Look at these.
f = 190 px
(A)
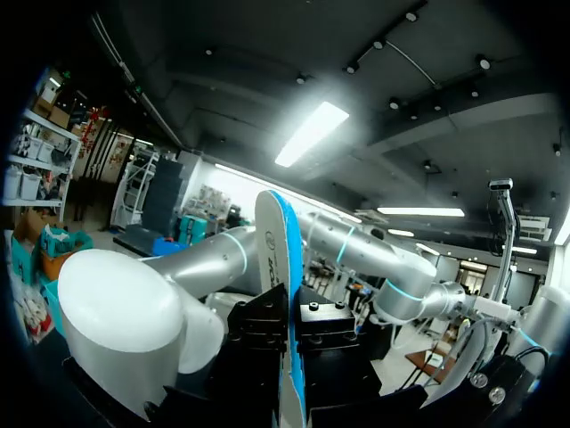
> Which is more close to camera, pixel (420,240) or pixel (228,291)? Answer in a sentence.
Pixel (228,291) is in front.
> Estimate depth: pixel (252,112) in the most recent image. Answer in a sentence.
I'd estimate 2.77 meters.
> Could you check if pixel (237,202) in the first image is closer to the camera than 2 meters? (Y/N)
N
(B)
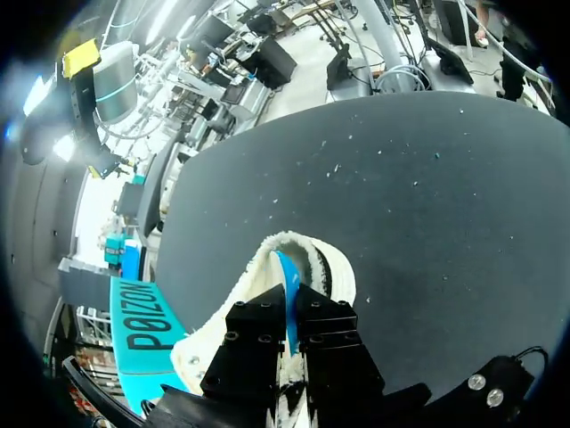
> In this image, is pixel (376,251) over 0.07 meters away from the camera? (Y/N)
Y
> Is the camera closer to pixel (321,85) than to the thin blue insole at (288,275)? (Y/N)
N
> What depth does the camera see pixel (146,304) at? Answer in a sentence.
The depth is 0.30 meters.
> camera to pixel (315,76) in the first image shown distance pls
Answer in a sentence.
It's about 1.74 meters away.
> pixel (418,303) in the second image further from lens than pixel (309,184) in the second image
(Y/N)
N
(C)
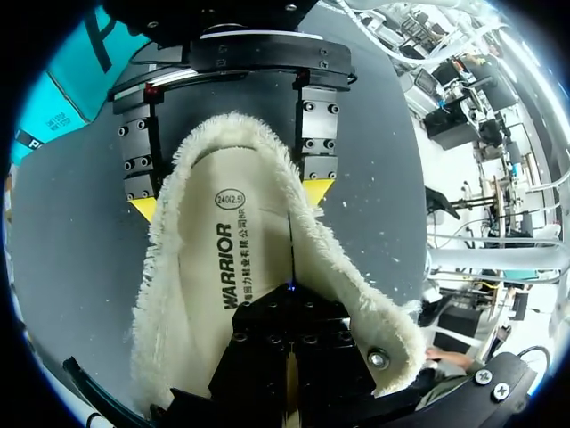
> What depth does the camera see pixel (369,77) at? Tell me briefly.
Depth: 0.20 meters.
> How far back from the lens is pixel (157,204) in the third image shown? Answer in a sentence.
Pixel (157,204) in the third image shown sits about 0.07 meters away.
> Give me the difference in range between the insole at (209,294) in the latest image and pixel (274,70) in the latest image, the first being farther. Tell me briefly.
by 0.02 meters
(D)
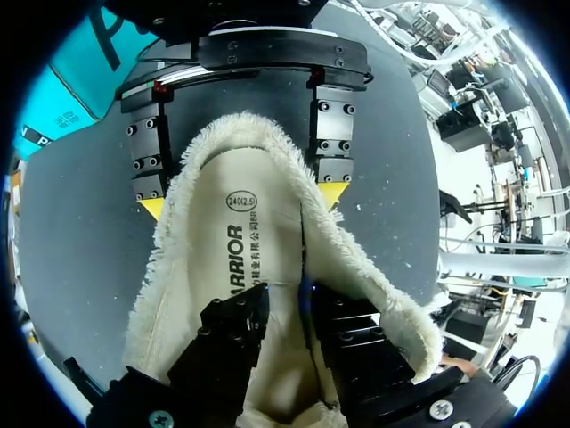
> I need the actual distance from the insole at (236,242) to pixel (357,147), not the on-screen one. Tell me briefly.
Around 0.13 meters, point to point.
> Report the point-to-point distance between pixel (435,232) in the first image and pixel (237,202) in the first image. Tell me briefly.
About 5.54 meters, straight-line.
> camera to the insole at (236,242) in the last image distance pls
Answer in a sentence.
It's roughly 0.10 meters from the lens.
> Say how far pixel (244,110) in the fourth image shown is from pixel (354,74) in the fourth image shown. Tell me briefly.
Approximately 0.10 meters.
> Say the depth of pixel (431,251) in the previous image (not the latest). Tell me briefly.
Somewhere near 0.75 meters.
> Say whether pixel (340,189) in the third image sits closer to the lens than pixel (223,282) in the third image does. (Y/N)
N
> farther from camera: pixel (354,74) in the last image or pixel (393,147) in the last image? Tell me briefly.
Farther: pixel (393,147) in the last image
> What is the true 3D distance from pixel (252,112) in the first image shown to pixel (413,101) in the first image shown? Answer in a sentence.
I'd say 2.45 meters.
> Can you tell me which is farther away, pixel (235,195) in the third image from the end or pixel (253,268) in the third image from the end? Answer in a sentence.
It would be pixel (235,195) in the third image from the end.
